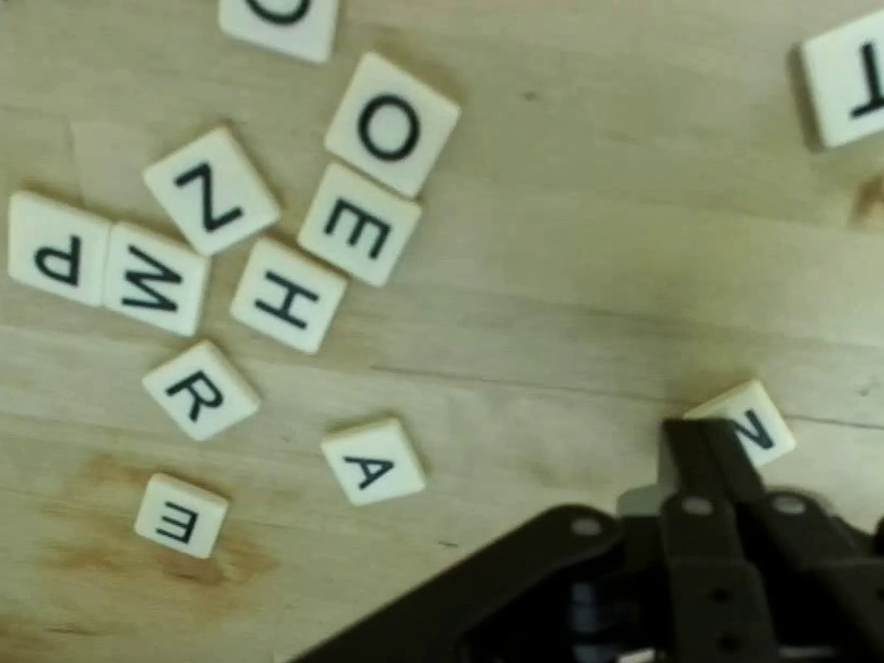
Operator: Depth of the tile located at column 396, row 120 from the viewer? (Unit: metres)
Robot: The camera is 0.140 metres from the tile located at column 396, row 120.
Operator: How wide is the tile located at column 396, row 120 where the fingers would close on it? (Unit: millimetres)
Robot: roughly 19 millimetres
